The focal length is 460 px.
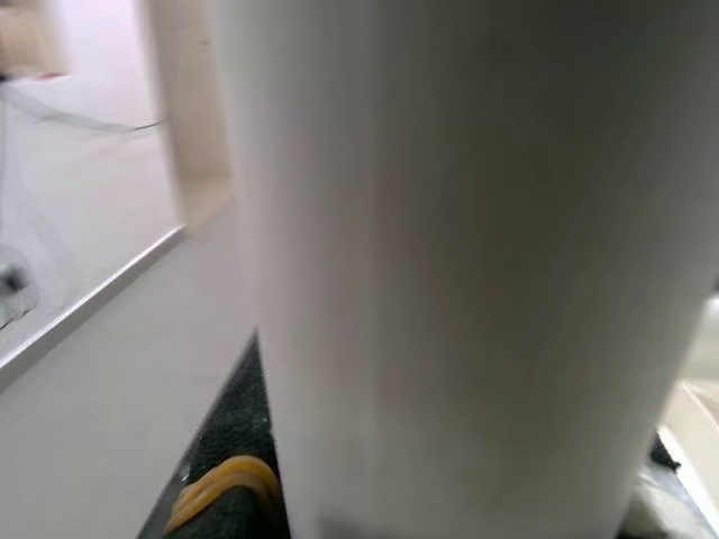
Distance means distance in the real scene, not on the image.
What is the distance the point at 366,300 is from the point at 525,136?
2.3cm

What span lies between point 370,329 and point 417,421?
15 mm

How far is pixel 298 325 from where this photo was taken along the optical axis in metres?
0.056

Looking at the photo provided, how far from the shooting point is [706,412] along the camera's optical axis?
0.267 metres

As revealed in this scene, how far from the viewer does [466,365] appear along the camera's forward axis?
5.1 centimetres

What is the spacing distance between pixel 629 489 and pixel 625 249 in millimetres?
40

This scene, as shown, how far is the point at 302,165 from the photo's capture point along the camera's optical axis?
0.046m

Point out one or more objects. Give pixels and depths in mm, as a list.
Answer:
- leg (472, 257): 44 mm

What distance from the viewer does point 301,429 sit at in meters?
0.065

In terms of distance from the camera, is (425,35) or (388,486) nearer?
(425,35)

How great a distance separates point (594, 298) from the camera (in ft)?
0.149

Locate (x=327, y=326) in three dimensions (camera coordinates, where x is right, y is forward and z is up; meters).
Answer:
(-0.004, 0.053, -0.007)

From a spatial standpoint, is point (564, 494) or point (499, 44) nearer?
point (499, 44)

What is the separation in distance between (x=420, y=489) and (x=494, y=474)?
1.0cm

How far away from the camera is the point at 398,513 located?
0.219ft

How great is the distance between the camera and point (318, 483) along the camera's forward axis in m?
0.068

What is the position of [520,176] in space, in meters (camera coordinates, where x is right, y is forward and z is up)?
(0.015, 0.041, 0.008)

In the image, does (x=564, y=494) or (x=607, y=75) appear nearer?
(x=607, y=75)
